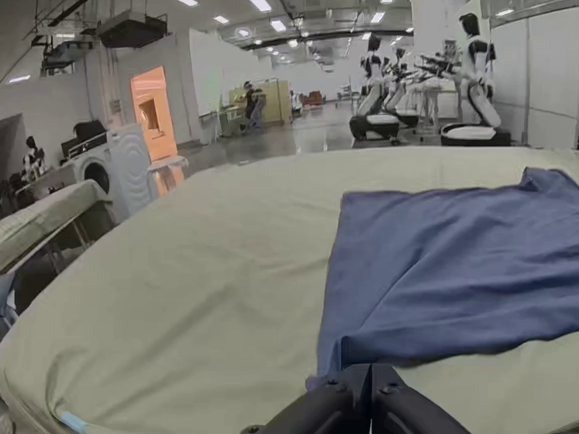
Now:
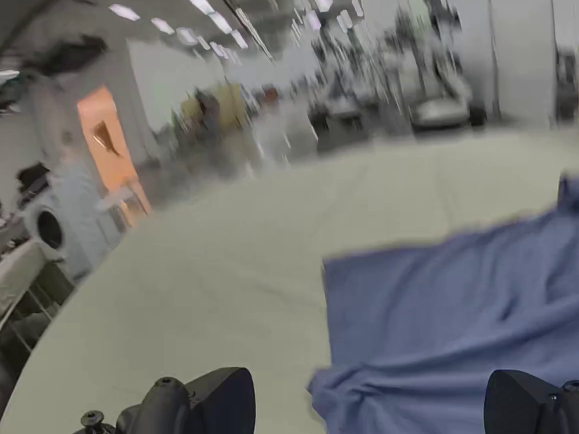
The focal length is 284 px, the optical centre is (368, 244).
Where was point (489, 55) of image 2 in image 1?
[523, 89]
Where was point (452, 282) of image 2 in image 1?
[422, 212]
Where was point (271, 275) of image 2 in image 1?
[307, 201]
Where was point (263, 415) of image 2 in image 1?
[290, 250]
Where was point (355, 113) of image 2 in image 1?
[393, 125]
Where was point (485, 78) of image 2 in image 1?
[517, 111]
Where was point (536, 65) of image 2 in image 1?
[564, 103]
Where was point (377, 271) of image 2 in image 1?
[377, 203]
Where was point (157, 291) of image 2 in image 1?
[220, 206]
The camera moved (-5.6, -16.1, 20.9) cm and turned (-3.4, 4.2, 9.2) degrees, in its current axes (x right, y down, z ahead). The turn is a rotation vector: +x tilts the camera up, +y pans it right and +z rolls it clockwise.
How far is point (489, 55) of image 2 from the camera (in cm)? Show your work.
Match in image 1: (523, 89)
Lens distortion: too large to triangulate
Estimated depth ≈ 284.2 cm
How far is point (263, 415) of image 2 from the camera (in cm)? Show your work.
Match in image 1: (290, 250)
Lens distortion: too large to triangulate
Estimated depth ≈ 23.2 cm
